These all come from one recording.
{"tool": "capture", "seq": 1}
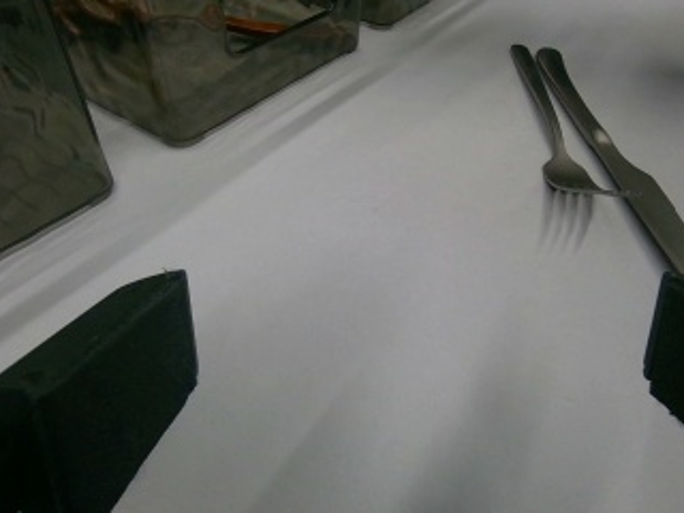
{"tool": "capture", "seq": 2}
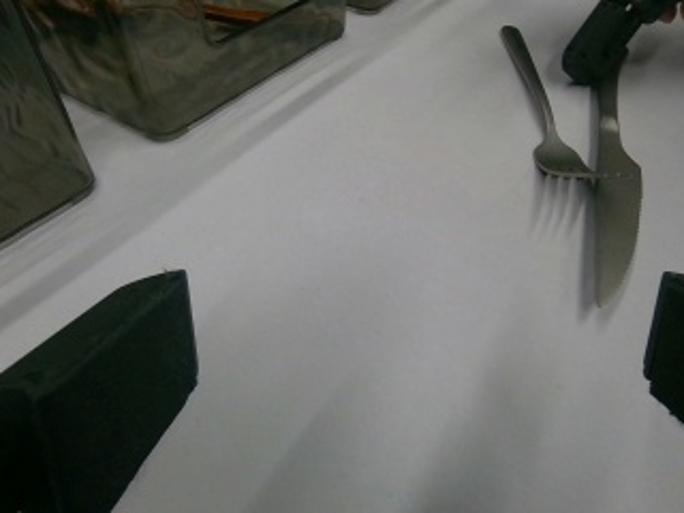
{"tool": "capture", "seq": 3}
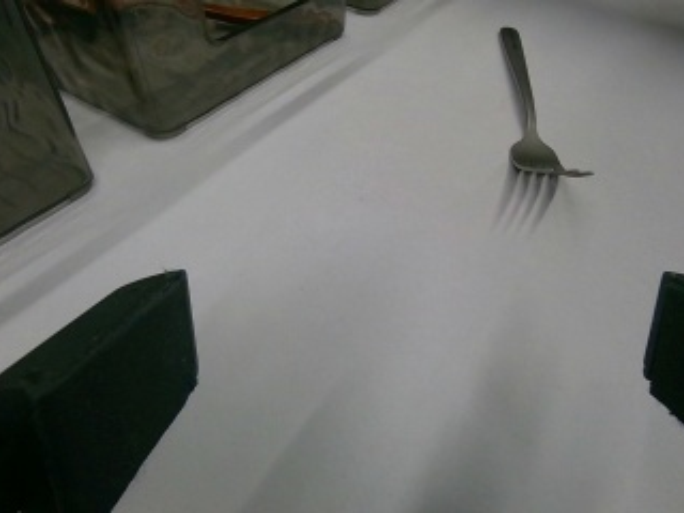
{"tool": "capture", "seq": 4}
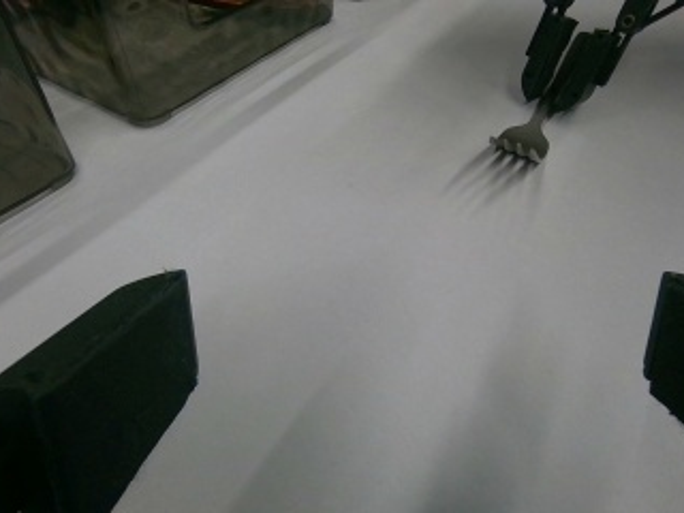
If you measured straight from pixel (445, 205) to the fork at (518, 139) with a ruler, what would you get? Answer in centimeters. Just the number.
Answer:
5.6
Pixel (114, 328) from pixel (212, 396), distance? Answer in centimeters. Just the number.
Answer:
6.6
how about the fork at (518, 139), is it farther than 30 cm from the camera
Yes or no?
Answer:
No
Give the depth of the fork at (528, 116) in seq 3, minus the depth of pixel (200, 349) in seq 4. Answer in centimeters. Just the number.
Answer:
9.5
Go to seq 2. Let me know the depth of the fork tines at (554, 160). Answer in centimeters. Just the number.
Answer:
20.7
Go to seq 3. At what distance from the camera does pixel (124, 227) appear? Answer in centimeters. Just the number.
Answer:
17.6
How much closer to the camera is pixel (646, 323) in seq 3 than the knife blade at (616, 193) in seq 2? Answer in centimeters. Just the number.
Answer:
4.1
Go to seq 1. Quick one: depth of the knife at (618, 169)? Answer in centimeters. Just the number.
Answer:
21.4
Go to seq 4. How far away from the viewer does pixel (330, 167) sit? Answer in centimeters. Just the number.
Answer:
19.5
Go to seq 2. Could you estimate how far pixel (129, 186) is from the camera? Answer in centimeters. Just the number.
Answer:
19.2
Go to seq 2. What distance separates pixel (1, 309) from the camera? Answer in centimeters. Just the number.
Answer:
15.4
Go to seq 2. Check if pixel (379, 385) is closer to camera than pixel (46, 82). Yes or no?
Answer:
Yes
